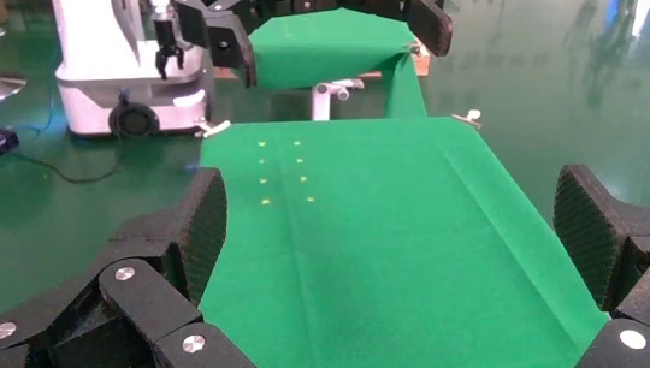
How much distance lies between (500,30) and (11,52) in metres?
2.724

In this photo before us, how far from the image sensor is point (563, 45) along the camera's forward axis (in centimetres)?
290.4

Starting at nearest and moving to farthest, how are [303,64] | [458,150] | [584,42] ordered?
1. [458,150]
2. [303,64]
3. [584,42]

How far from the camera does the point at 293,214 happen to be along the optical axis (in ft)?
2.793

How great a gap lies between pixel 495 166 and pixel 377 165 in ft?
0.721

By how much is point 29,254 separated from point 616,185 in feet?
6.405

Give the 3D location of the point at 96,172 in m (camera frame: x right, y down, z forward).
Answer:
(-0.782, -0.042, 1.857)

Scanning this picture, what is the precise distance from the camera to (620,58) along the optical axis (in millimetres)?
2752

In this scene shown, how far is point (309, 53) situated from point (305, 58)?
0.019 m

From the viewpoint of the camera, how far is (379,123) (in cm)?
109.8

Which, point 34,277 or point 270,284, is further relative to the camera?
point 34,277

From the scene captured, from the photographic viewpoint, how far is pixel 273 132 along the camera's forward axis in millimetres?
1064

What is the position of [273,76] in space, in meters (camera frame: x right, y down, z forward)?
(-0.139, -0.300, 1.452)

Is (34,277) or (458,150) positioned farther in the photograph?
(34,277)

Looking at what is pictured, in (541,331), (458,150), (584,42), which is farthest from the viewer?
(584,42)

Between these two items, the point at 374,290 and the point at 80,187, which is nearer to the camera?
the point at 374,290

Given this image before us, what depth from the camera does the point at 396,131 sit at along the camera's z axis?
3.500 feet

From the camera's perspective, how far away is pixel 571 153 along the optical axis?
204.5cm

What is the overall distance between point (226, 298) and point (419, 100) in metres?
0.926

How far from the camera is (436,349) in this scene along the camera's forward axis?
644 millimetres

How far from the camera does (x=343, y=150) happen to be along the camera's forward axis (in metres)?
1.011

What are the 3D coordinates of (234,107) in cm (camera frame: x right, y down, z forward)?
(-38.2, -32.7, 224.7)

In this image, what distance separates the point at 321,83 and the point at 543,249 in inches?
36.27
